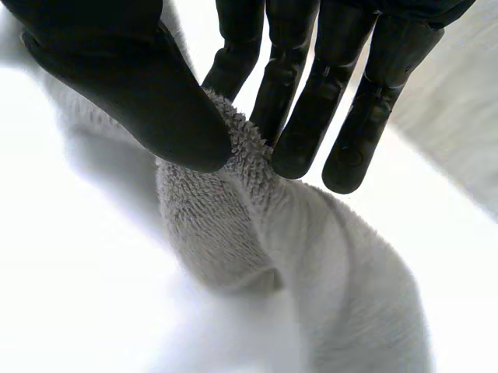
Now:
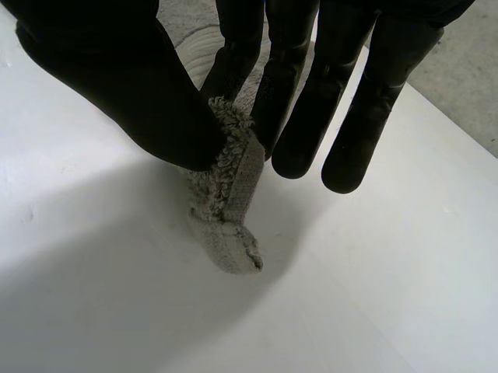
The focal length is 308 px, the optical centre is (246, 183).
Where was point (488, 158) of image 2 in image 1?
out of view
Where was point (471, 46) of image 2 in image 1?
out of view
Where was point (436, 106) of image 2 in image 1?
out of view
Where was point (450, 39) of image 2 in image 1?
out of view
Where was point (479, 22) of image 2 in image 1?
out of view
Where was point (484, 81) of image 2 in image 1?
out of view
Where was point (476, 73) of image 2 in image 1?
out of view
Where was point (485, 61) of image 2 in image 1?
out of view
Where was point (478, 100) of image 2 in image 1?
out of view
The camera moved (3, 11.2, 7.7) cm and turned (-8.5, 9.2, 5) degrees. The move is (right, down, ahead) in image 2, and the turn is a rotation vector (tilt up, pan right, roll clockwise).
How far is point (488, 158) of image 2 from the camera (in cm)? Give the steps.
Match in image 1: out of view, so can't triangulate
Depth by eye ≈ 50.8 cm
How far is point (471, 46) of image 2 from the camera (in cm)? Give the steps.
Match in image 1: out of view, so can't triangulate
Depth by eye ≈ 51.3 cm
